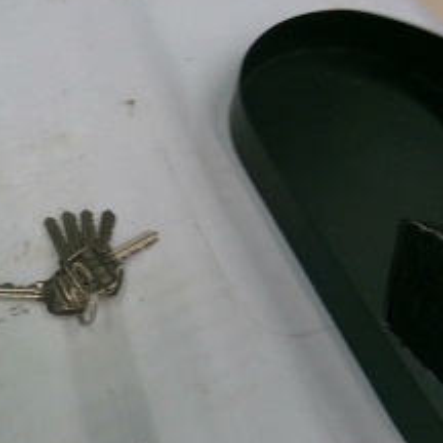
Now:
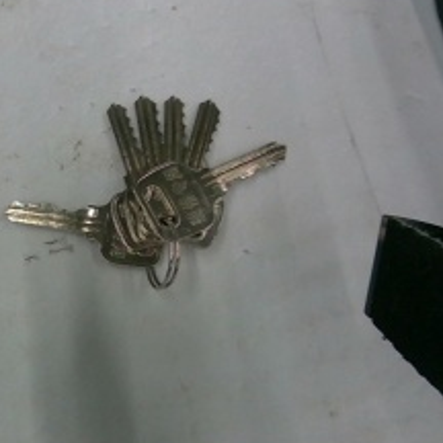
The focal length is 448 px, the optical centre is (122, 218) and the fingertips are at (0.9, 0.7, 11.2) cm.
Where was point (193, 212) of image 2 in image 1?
[103, 276]
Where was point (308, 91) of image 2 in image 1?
[167, 199]
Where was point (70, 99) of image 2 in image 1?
[19, 217]
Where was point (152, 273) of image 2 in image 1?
[81, 318]
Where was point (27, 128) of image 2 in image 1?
out of view
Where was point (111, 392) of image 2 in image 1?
[62, 402]
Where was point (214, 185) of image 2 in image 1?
[115, 259]
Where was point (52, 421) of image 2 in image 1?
[22, 429]
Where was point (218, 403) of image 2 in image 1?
[134, 397]
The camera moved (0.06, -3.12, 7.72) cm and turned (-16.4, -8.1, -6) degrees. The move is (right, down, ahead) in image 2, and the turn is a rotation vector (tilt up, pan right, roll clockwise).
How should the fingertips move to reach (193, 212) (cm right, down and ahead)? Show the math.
In image 1: (103, 276)
Lens distortion: small
Without the rotation = (103, 276) rotated by (16.4, 8.1, 6) degrees = (168, 148)
Parallax in y = 148 - 212 = -64 px
Pixels from centre = 148 - 218 = -70 px
Depth = (focal length * move down - pixels from centre * move ahead) / parallax = (448 * (-3.12) - (-70) * 7.72) / (-64) = (-1397.76 - (-540.4)) / (-64) = -857.36 / (-64) = 13.4 cm
Right of the camera = (x - centre x) * depth / focal length = (193 - 122) * 13.4 / 448 = 2.1 cm
Down from the camera = (y - centre y) * depth / focal length = (212 - 218) * 13.4 / 448 = -0.2 cm
Offset = (right, down, depth) - fingertips = (2.1, -0.2, 13.4) - (0.9, 0.7, 11.2) = (1.2, -0.9, 2.2) cm
Between the fingers? no
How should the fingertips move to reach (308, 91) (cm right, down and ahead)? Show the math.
In image 1: (167, 199)
Lens distortion: small
Without the rotation = (167, 199) rotated by (16.4, 8.1, 6) degrees = (246, 72)
Parallax in x = 246 - 308 = -62 px
Pixels from centre = 246 - 122 = 124 px
Depth = (focal length * move right - pixels from centre * move ahead) / parallax = (448 * 0.06 - 124 * 7.72) / (-62) = (26.88 - 957.28) / (-62) = -930.4 / (-62) = 15.0 cm
Right of the camera = (x - centre x) * depth / focal length = (308 - 122) * 15.0 / 448 = 6.2 cm
Down from the camera = (y - centre y) * depth / focal length = (91 - 218) * 15.0 / 448 = -4.3 cm
Offset = (right, down, depth) - fingertips = (6.2, -4.3, 15.0) - (0.9, 0.7, 11.2) = (5.3, -5.0, 3.8) cm
Between the fingers? no
